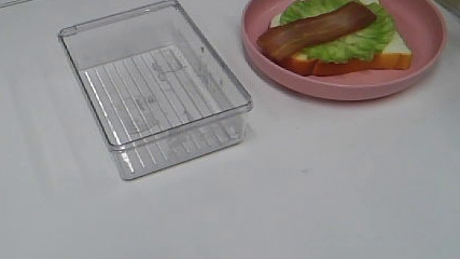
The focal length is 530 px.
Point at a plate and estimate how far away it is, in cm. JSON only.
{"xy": [419, 23], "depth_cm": 57.5}
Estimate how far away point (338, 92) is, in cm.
50.8
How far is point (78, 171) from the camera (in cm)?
48.3
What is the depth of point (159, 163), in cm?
47.2
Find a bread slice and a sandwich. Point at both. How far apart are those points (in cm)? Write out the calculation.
Bread slice: pixel (395, 55), depth ≈ 53.4 cm
Sandwich: pixel (329, 33), depth ≈ 54.6 cm
Difference in the image plane ≈ 6.8 cm
Depth difference = 54.6 - 53.4 = 1.2 cm
Straight-line distance = √(difference in the image plane² + depth difference²) = √(6.8² + 1.2²) = 6.9 cm
